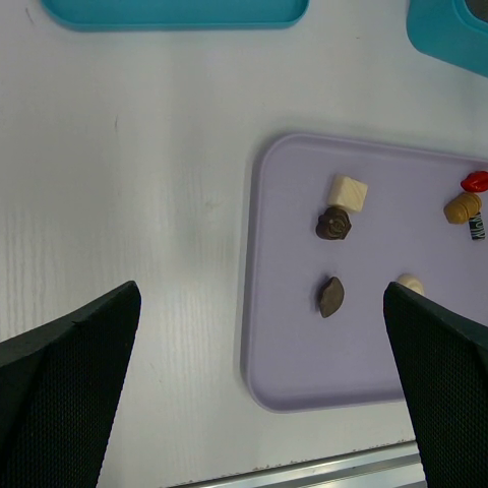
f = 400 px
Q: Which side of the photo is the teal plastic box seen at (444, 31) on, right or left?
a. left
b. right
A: b
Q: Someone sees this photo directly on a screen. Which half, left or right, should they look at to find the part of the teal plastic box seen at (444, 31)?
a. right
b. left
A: a
